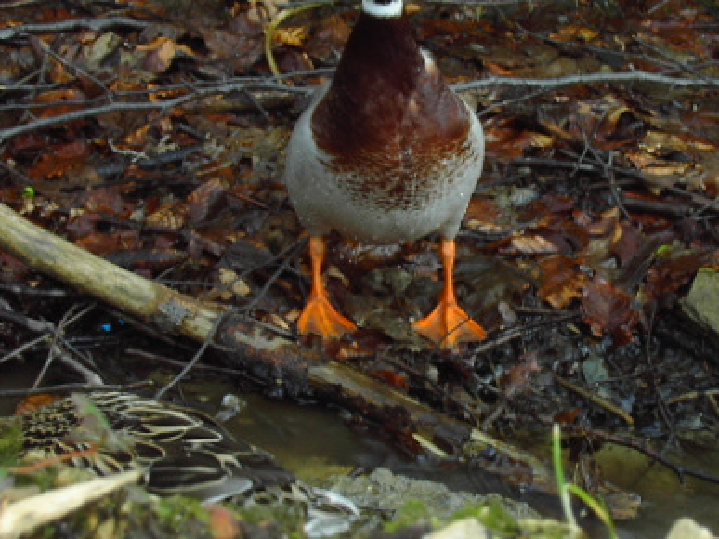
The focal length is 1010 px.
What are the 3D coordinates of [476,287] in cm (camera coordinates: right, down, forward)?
(44, 7, 383)

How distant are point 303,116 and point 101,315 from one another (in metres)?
0.99

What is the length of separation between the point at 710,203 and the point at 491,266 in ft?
2.81

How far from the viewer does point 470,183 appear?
3439mm

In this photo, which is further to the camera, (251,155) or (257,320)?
(251,155)

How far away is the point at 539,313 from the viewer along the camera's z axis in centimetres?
360

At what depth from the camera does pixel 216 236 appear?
3968mm

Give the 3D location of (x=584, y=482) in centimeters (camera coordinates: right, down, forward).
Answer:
(62, 59, 282)

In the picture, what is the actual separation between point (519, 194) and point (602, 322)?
89 cm

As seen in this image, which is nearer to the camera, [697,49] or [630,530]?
[630,530]

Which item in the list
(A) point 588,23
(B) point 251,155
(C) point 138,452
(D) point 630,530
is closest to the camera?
(C) point 138,452

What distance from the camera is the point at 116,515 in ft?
5.01

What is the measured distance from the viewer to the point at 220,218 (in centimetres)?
411

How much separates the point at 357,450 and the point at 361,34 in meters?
1.30

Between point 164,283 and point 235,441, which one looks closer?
point 235,441

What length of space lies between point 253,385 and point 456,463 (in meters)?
0.76

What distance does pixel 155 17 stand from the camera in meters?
5.30

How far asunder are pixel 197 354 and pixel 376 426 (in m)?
0.59

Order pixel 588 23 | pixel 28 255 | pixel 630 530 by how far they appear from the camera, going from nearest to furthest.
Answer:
pixel 630 530, pixel 28 255, pixel 588 23

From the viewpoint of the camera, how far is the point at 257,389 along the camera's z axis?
327cm

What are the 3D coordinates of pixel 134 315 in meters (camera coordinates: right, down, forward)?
(-0.72, 0.15, 3.26)

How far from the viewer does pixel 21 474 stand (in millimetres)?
1633

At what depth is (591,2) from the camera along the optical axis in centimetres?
562
